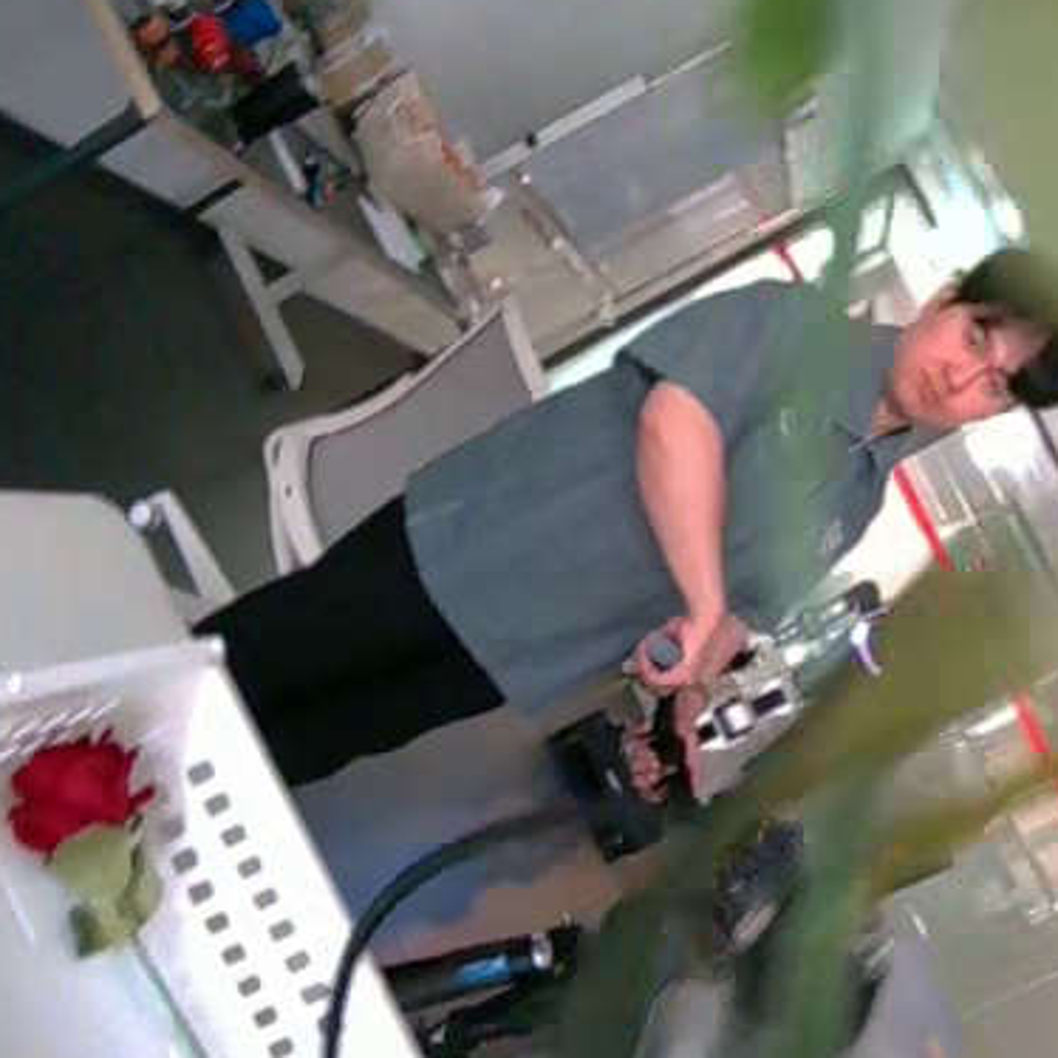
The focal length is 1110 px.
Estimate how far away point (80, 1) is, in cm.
238.9
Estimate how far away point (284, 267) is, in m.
3.729
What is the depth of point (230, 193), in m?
3.269
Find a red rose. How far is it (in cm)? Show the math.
Pixel: (72, 787)
Endpoints: (57, 745), (90, 826)
Size in pixels = √((90 - 57)² + (826 - 745)²) = 87 px
Real size ≈ 5.7 cm
Distance from the camera = focal length × real size / size in pixels = 1110 × 5.7 / 87 = 72.7 cm
